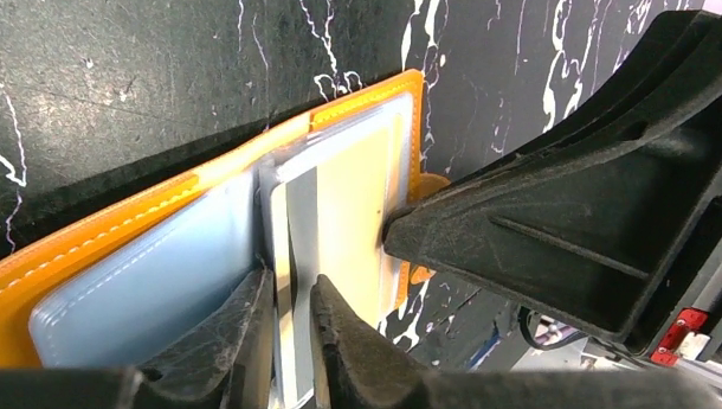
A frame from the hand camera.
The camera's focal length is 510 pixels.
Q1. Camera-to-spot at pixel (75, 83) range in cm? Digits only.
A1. 9.3

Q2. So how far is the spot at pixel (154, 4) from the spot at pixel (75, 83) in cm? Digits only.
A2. 2.3

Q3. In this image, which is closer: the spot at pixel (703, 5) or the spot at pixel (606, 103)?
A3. spot at pixel (606, 103)

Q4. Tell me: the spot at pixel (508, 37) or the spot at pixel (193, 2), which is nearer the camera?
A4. spot at pixel (193, 2)

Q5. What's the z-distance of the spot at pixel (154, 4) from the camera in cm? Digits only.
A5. 10.1

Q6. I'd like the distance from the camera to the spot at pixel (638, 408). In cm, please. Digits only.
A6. 3.4

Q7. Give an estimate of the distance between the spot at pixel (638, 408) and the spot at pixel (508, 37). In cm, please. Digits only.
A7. 22.6

